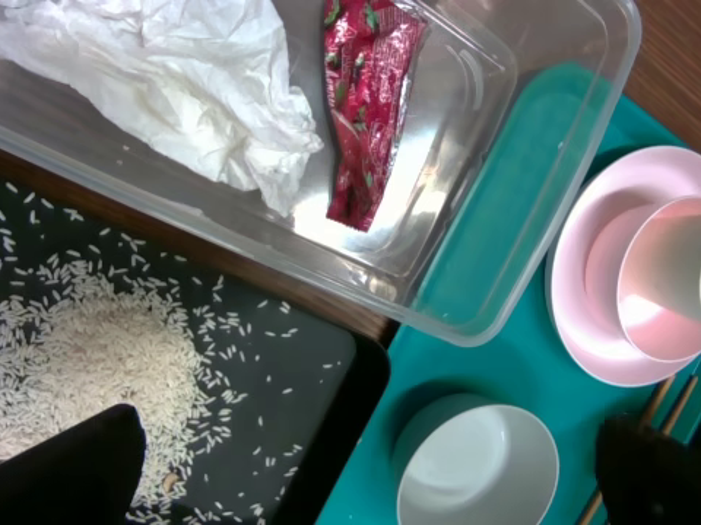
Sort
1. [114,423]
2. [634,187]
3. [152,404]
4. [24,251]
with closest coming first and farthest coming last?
[114,423] < [24,251] < [152,404] < [634,187]

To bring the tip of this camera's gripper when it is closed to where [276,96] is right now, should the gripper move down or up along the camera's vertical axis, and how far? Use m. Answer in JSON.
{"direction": "up", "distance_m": 0.124}

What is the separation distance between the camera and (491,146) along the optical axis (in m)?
0.309

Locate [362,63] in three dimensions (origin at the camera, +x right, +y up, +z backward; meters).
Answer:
(0.007, 0.109, -0.259)

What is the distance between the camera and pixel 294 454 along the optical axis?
32.5cm

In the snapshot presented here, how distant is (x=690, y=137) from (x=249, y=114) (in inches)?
13.71

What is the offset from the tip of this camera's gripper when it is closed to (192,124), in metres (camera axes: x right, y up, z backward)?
(-0.085, 0.105, -0.153)

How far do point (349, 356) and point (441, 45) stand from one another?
0.211 meters

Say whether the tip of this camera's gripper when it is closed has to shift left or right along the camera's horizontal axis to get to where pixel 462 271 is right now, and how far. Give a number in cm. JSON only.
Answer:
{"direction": "right", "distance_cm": 6.9}

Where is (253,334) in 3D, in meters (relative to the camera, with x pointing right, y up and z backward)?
(-0.061, -0.046, -0.303)

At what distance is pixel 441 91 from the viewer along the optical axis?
30.3cm

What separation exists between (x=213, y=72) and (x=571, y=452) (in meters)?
0.389

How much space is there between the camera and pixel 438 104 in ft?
1.000

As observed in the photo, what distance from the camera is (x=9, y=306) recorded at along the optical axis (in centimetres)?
26.7

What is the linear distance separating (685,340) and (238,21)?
1.282ft

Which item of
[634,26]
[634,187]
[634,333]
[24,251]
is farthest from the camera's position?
[634,333]

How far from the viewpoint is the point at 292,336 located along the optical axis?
1.018 feet

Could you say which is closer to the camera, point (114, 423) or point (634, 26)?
point (114, 423)

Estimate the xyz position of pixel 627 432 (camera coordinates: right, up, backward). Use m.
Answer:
(0.051, -0.031, -0.083)

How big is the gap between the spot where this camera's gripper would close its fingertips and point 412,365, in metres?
0.246

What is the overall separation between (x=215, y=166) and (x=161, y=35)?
0.067 meters

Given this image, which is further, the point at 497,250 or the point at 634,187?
the point at 634,187

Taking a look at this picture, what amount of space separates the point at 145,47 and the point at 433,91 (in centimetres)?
16.7

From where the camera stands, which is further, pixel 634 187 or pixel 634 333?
pixel 634 333

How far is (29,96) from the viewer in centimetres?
25.2

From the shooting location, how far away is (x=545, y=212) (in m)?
0.228

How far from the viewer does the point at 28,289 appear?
26.8 centimetres
